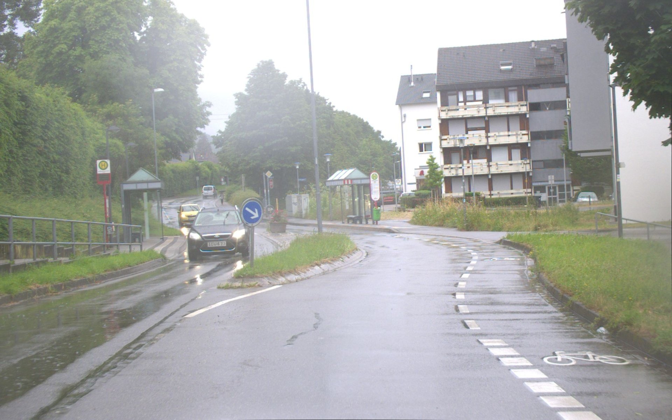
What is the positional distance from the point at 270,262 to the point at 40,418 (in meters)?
13.5

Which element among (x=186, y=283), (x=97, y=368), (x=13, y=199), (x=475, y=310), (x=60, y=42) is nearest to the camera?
(x=97, y=368)

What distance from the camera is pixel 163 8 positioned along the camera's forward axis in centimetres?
7814

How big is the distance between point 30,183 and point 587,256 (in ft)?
78.3

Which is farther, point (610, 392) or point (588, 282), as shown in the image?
point (588, 282)

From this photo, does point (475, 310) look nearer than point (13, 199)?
Yes

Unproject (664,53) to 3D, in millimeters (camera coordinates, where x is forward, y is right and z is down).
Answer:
(12492, 3444, -1580)

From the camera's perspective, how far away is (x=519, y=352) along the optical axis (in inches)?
477

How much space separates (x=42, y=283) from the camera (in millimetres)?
22217

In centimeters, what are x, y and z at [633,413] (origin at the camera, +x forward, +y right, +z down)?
(883, 221, 152)

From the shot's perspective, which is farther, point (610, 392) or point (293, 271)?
point (293, 271)

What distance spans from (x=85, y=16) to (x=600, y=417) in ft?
229

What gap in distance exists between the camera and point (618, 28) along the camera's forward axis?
12.9m

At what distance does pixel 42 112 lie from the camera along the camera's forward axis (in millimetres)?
41849

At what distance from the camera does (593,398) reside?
31.3 ft

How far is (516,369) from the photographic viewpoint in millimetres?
10956

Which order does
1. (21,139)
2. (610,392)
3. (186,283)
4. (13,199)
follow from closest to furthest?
1. (610,392)
2. (186,283)
3. (13,199)
4. (21,139)

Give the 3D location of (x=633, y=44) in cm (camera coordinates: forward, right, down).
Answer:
(1292, 323, -172)

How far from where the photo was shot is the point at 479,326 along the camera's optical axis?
1476 cm

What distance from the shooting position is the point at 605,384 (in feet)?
33.5

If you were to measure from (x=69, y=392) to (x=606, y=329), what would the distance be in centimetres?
654

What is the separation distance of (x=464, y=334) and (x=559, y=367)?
8.97 ft

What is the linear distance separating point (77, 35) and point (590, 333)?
206 ft
